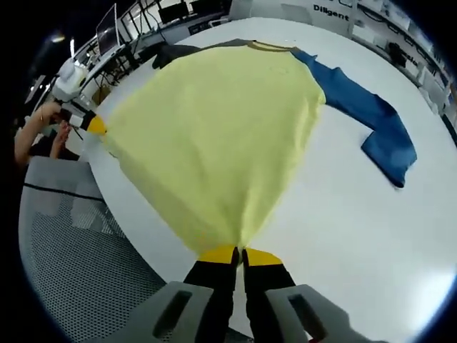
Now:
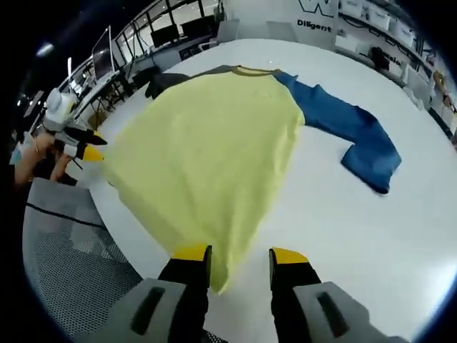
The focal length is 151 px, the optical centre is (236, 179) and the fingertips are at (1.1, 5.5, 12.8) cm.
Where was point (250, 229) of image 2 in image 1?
[266, 206]
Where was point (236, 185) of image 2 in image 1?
[251, 160]
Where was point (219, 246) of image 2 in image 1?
[232, 225]
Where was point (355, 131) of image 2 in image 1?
[376, 119]
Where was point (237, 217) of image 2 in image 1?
[253, 192]
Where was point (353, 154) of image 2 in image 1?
[373, 141]
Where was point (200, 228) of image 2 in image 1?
[210, 204]
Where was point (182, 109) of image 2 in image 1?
[192, 80]
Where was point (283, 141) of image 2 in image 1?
[305, 117]
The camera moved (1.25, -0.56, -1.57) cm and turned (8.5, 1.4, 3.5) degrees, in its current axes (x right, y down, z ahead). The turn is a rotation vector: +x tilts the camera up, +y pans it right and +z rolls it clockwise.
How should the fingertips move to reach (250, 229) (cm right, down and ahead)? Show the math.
In image 1: (266, 206)
Lens distortion: small
Corrected for the turn = (266, 206) rotated by (-8.5, -1.4, -3.5) degrees = (266, 228)
Parallax in x = 266 - 250 = 16 px
Pixels from centre = 266 - 236 = 30 px
Depth = (focal length × move right - pixels from centre × move ahead) / parallax = (151 × 1.25 - 30 × (-1.57)) / 16 = (188.75 - (-47.1)) / 16 = 235.85 / 16 = 14.7 cm
Right of the camera ≈ 1.4 cm
Down from the camera ≈ 5.1 cm
From the fingertips = (right, down, depth) - fingertips = (1.4, 5.1, 14.7) - (1.1, 5.5, 12.8) = (0.3, -0.4, 1.9) cm
Between the fingers? no
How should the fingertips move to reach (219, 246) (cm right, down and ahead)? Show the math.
In image 1: (232, 225)
Lens distortion: too large to triangulate
Depth by eye ≈ 13.5 cm
Right of the camera ≈ -1.7 cm
Down from the camera ≈ 6.5 cm
From the fingertips = (right, down, depth) - fingertips = (-1.7, 6.5, 13.5) - (1.1, 5.5, 12.8) = (-2.8, 1.0, 0.7) cm
Between the fingers? maybe
